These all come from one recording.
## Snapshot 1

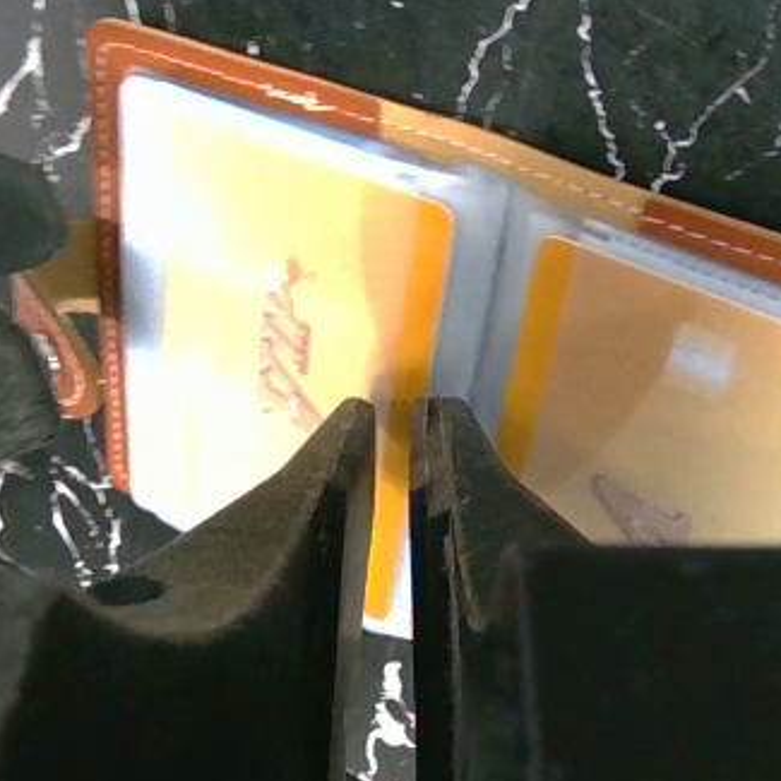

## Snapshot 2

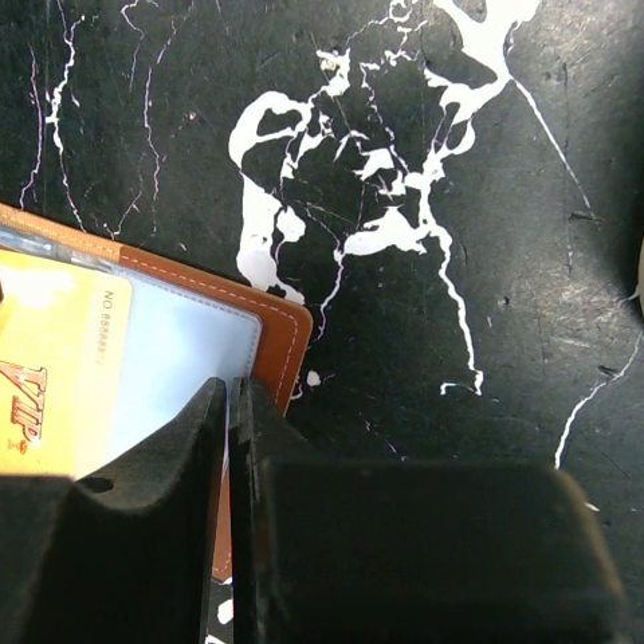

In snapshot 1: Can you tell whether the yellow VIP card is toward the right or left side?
right

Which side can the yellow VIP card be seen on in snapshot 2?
left

